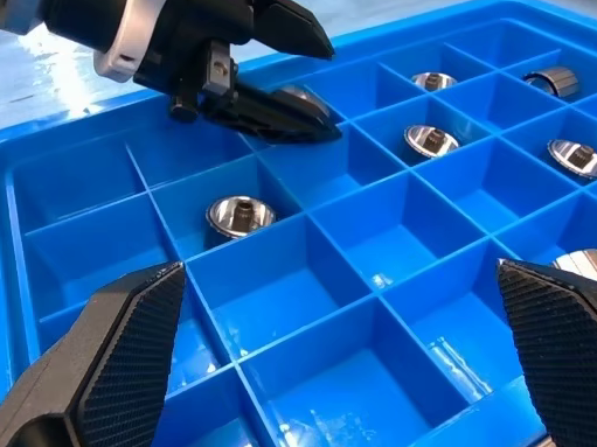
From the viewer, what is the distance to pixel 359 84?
295 mm

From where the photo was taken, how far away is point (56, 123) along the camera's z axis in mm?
219

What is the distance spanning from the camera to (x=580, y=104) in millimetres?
260

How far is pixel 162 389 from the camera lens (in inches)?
3.43

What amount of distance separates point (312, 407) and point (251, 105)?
136 mm

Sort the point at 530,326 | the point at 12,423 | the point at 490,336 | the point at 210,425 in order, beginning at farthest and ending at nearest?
the point at 490,336
the point at 210,425
the point at 530,326
the point at 12,423

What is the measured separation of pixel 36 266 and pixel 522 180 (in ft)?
0.757

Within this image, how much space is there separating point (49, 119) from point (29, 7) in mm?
68

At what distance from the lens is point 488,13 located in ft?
1.038

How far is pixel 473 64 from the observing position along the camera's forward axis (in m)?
0.296

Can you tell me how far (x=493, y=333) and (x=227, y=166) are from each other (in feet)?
0.472

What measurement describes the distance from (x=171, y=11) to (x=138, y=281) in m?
0.133

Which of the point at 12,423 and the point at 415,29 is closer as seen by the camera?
the point at 12,423

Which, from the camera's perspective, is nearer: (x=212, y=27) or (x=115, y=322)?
(x=115, y=322)

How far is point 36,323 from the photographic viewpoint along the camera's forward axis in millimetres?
153

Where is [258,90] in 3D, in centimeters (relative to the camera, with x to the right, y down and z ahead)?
(-1.9, -6.4, 22.0)

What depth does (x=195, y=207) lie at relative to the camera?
0.750 feet

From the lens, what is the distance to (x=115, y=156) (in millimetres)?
237

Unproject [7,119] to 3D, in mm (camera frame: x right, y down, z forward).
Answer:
(-224, -80, 345)

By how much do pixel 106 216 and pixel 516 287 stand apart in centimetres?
17.1

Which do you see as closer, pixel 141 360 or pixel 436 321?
pixel 141 360

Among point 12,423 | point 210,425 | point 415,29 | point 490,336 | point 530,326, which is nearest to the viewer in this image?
point 12,423

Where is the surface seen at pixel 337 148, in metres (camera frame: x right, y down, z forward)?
(0.021, -0.042, 0.257)
